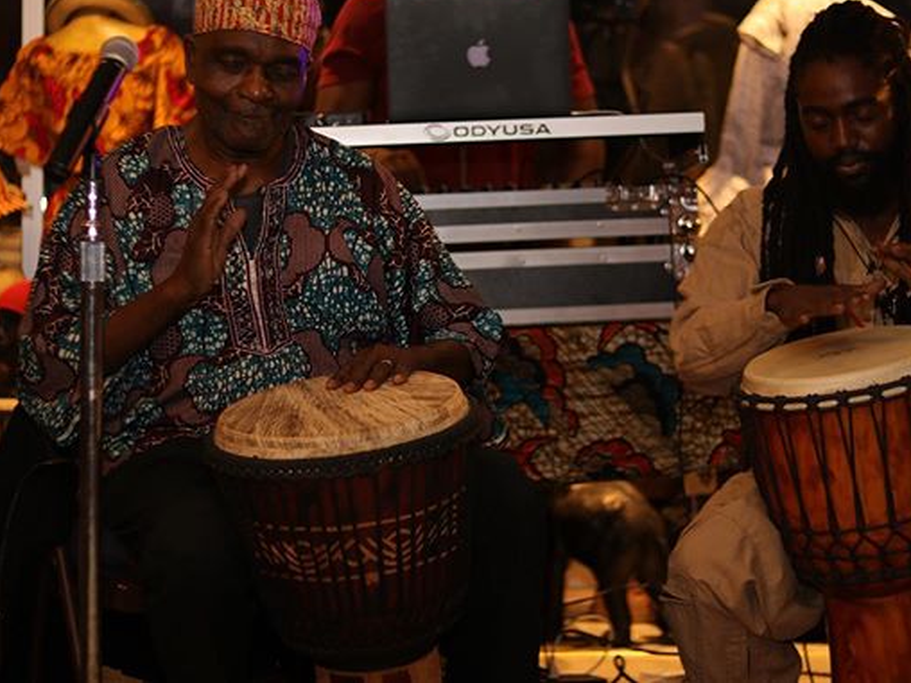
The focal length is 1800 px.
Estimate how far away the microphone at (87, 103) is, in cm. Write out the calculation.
Edges: (128, 38), (49, 186)
True span parallel to the image plane ≈ 29.1 cm
Apparent span = √((128 − 49)² + (186 − 38)²) = 168 px
Distance from the camera = focal length × true span ÷ apparent span = 1800 × 29.1 ÷ 168 = 311.8 cm
